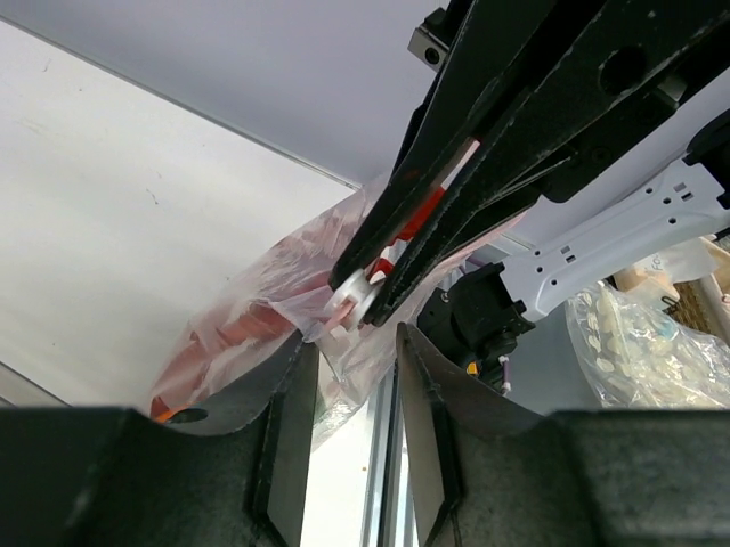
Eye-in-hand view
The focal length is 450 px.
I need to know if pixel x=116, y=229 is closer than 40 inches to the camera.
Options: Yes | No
Yes
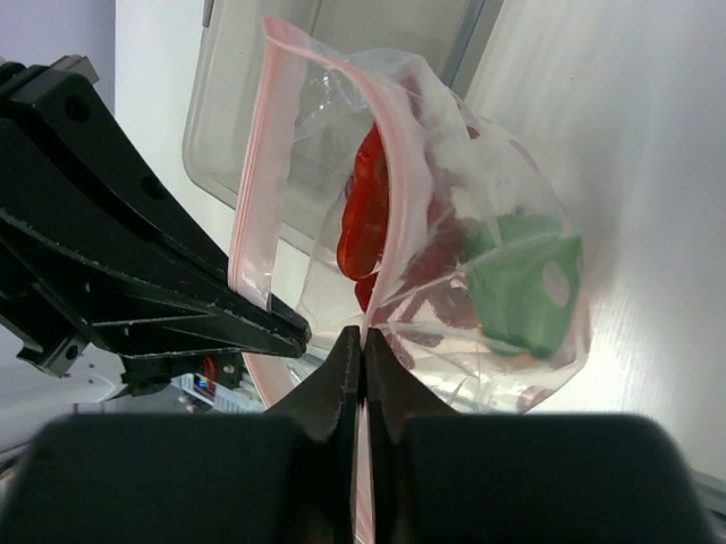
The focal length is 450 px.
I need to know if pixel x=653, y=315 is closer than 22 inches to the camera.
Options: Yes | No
Yes
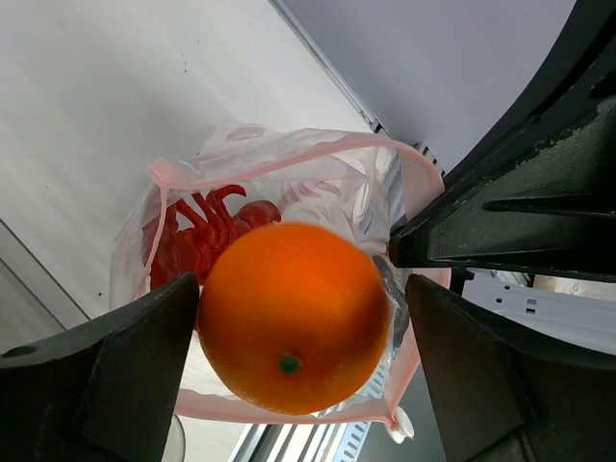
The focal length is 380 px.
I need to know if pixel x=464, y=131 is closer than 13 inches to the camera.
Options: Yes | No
No
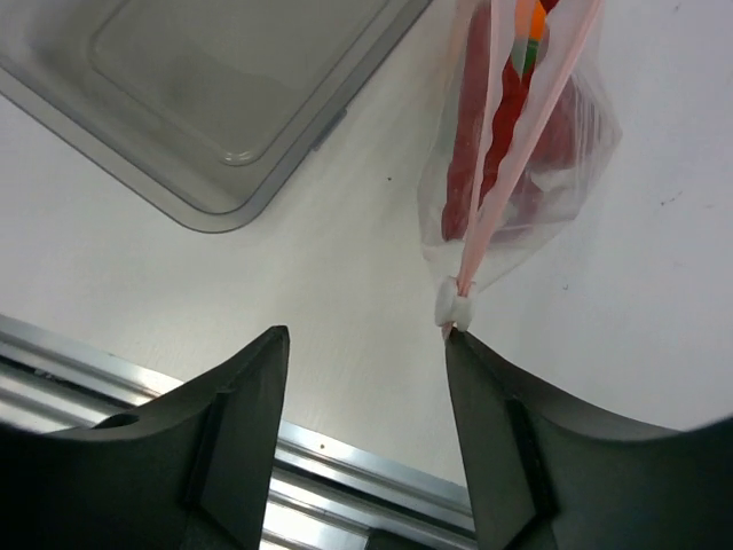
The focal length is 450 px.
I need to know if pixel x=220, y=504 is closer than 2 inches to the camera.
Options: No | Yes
No
